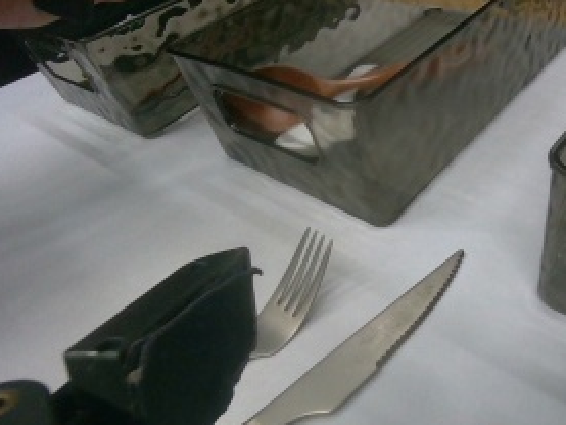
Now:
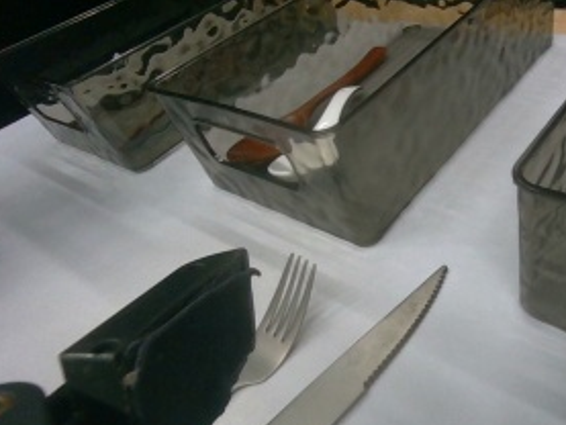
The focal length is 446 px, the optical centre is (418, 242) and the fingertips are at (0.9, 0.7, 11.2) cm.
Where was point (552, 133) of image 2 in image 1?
out of view
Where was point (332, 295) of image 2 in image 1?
[345, 273]
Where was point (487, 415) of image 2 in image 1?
[500, 401]
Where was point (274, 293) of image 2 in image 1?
[287, 268]
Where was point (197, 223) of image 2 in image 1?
[208, 194]
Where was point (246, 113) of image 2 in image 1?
[269, 81]
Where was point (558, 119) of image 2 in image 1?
out of view
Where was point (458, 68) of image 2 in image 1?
[486, 52]
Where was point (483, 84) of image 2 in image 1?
[507, 71]
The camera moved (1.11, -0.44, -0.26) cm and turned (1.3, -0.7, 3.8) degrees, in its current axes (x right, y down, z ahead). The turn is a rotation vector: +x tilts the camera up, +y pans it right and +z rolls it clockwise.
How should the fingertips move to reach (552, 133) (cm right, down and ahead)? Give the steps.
Match in image 1: out of view, so can't triangulate
Estimated depth ≈ 16.3 cm
Right of the camera = (x - centre x) · depth / focal length = (552 - 418) · 16.3 / 446 = 4.9 cm
Down from the camera = (y - centre y) · depth / focal length = (133 - 242) · 16.3 / 446 = -4.0 cm
Offset = (right, down, depth) - fingertips = (4.9, -4.0, 16.3) - (0.9, 0.7, 11.2) = (4.0, -4.7, 5.1) cm
If I closed now, would that point be between the fingertips? no
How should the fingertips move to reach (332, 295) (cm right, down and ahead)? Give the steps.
Match in image 1: (345, 273)
Lens distortion: small
With the camera's turn undone = (345, 273) rotated by (-1.3, 0.7, -3.8) degrees = (353, 288)
Shift in x = 353 - 332 = 21 px
Pixels from centre = 353 - 418 = -65 px
Depth = (focal length · move right - pixels from centre · move ahead) / shift = (446 · 1.11 - (-65) · (-0.26)) / 21 = (495.06 - 16.9) / 21 = 478.16 / 21 = 22.8 cm
Right of the camera = (x - centre x) · depth / focal length = (332 - 418) · 22.8 / 446 = -4.4 cm
Down from the camera = (y - centre y) · depth / focal length = (295 - 242) · 22.8 / 446 = 2.7 cm
Offset = (right, down, depth) - fingertips = (-4.4, 2.7, 22.8) - (0.9, 0.7, 11.2) = (-5.3, 2.0, 11.6) cm
If I closed now, would that point be between the fingertips? no
